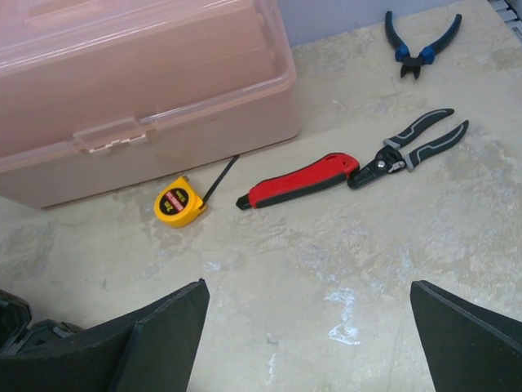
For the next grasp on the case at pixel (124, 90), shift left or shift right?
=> left
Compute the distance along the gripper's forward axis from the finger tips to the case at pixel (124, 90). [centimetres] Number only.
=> 26.1
